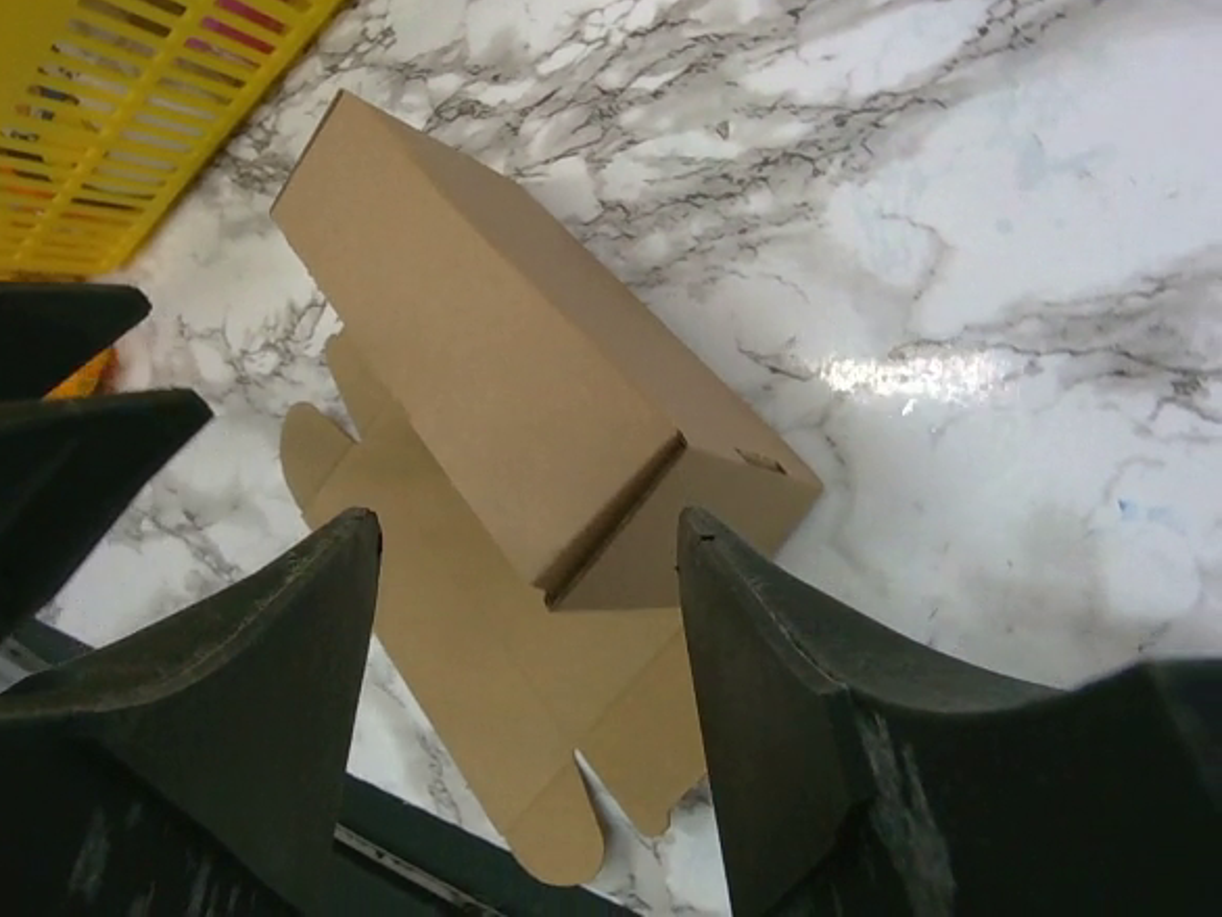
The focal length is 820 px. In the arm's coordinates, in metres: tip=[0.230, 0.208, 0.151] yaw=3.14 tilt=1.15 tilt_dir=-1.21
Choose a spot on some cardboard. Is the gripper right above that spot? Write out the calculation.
Cardboard: at (569, 416)
Spot straight below the gripper: (646, 529)
Error right in the image ≈ -0.015 m
Error up in the image ≈ 0.026 m
Image right, in the arm's axes = (cos(yaw), sin(yaw)) = (cos(3.14), sin(3.14)) = (-1.000, 0.002)
Image up, in the arm's axes = (-sin(yaw), cos(yaw)) = (-0.002, -1.000)
Move = error right * image right + error up * image up = -0.015 * (-1.000, 0.002) + 0.026 * (-0.002, -1.000) = (0.015, -0.026) m
New position = tip + move = (0.230, 0.208) + (0.015, -0.026) = (0.245, 0.182) m
Length of the move = sqrt(0.015^2 + (-0.026)^2) = 0.030 m
Lined up (within 0.02 m)? 0.030 >= 0.02, so no
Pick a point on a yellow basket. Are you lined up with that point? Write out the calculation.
Yellow basket: at (78, 59)
Spot straight below the gripper: (646, 529)
Error right in the image ≈ -0.298 m
Error up in the image ≈ 0.226 m
Image right, in the arm's axes = (cos(yaw), sin(yaw)) = (cos(3.14), sin(3.14)) = (-1.000, 0.002)
Image up, in the arm's axes = (-sin(yaw), cos(yaw)) = (-0.002, -1.000)
Move = error right * image right + error up * image up = -0.298 * (-1.000, 0.002) + 0.226 * (-0.002, -1.000) = (0.298, -0.227) m
New position = tip + move = (0.230, 0.208) + (0.298, -0.227) = (0.528, -0.019) m
Length of the move = sqrt(0.298^2 + (-0.227)^2) = 0.375 m
Lined up (within 0.02 m)? 0.375 >= 0.02, so no
